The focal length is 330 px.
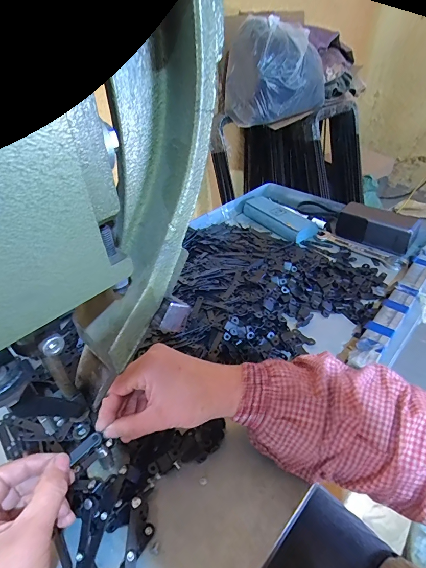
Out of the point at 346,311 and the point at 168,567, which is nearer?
the point at 168,567

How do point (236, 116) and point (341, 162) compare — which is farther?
point (341, 162)

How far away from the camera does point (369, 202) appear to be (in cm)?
184.7

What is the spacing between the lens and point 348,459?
288 mm

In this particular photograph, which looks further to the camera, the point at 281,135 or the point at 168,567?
the point at 281,135

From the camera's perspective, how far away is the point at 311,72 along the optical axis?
1.197 meters

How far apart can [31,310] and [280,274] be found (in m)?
0.427

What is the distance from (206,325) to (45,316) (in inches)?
11.80

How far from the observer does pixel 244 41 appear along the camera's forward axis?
1.199 metres

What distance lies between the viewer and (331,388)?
0.980 feet

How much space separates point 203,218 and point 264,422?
0.445 m

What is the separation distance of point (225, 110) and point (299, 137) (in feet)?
1.129

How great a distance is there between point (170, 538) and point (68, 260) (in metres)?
0.260

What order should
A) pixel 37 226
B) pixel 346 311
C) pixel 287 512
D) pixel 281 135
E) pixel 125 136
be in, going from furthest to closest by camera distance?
pixel 281 135 → pixel 346 311 → pixel 287 512 → pixel 125 136 → pixel 37 226

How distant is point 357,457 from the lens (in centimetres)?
28.6

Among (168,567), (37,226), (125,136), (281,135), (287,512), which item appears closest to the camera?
(37,226)

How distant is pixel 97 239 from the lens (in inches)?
6.56

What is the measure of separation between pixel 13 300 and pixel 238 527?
0.273m

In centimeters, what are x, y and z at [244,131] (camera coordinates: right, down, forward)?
(15.7, -74.6, 163.8)

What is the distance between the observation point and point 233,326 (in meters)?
0.439

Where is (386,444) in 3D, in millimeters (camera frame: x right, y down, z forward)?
(148, 136, 284)

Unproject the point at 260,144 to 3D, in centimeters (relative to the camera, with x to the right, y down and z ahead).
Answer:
(22.7, -66.7, 160.2)

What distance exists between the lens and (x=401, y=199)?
7.603ft
